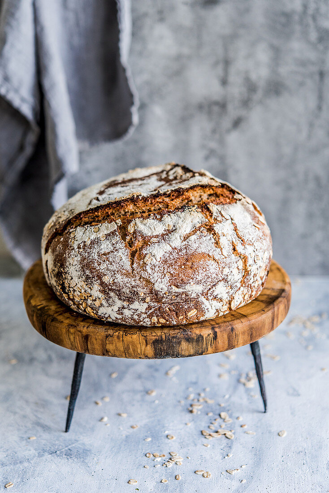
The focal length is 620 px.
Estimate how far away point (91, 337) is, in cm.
60.0
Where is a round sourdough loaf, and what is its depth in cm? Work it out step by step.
Position in the image: (156, 248)
Edge pixels: (42, 254), (270, 244)
Apparent size = √((270 - 42)² + (254 - 244)²) = 228 px
Physical size ≈ 22.7 cm
Distance = focal length · physical size / apparent size = 620 · 22.7 / 228 = 61.7 cm
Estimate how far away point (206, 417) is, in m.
0.687
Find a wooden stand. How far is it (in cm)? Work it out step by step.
Position in the image: (155, 337)
Edge pixels: (37, 329), (279, 323)
Apparent size = √((279 - 37)² + (329 - 323)²) = 242 px
Physical size ≈ 24.1 cm
Distance = focal length · physical size / apparent size = 620 · 24.1 / 242 = 61.7 cm
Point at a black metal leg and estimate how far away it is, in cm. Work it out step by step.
Position in the image: (75, 387)
Edge pixels: (66, 431), (82, 352)
Apparent size = √((82 - 66)² + (431 - 352)²) = 81 px
Physical size ≈ 8.5 cm
Distance = focal length · physical size / apparent size = 620 · 8.5 / 81 = 65.1 cm
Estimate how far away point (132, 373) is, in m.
0.771
